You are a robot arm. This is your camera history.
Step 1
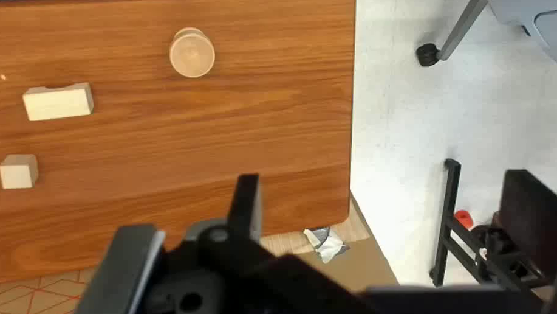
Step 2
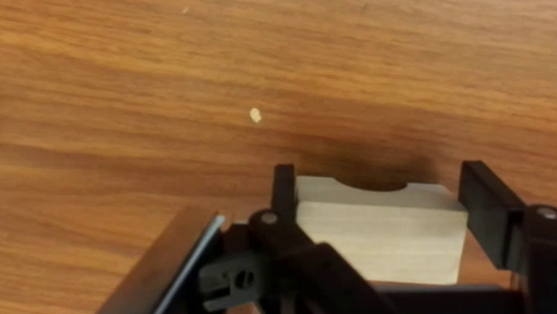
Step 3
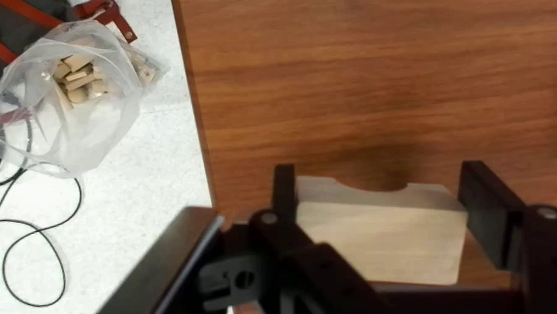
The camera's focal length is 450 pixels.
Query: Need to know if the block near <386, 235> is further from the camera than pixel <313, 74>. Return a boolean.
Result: False
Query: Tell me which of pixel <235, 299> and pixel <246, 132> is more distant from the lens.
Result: Pixel <246, 132>
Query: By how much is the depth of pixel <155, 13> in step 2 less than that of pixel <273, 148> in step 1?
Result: 41.9 cm
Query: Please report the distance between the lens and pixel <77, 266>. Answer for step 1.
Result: Around 60.2 cm
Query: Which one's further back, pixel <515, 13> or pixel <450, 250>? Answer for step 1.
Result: Pixel <450, 250>
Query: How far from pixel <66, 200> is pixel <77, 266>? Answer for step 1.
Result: Around 9.9 cm
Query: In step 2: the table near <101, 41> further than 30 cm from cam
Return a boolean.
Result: False
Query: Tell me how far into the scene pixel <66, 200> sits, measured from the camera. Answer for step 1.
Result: Around 56.1 cm
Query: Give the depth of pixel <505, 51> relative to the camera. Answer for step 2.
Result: Around 16.0 cm
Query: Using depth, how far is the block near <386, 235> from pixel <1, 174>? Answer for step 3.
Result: Around 112.7 cm
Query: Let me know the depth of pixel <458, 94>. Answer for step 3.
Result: Around 18.0 cm
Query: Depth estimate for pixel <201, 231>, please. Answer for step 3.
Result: Around 11.5 cm
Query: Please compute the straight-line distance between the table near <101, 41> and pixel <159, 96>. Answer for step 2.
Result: Around 2.8 cm
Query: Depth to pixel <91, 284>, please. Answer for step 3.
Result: Around 111.2 cm
